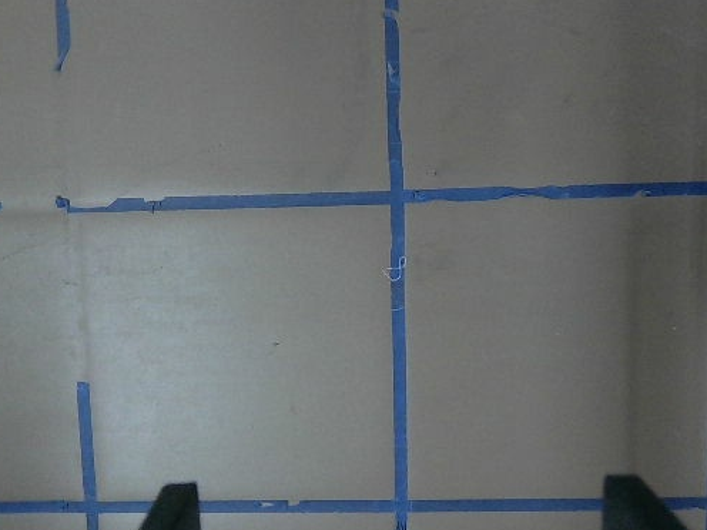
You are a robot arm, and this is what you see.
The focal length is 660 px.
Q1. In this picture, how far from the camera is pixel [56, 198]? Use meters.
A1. Around 0.501 m.

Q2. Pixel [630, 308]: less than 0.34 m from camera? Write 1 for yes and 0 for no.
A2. 0

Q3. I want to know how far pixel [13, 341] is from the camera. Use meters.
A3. 0.515 m.

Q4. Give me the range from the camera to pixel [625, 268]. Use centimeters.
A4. Somewhere near 49.4 cm.

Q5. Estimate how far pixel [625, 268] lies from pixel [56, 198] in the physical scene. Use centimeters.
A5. It comes to 43.1 cm.

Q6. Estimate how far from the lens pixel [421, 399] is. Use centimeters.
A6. Pixel [421, 399] sits about 51.1 cm away.

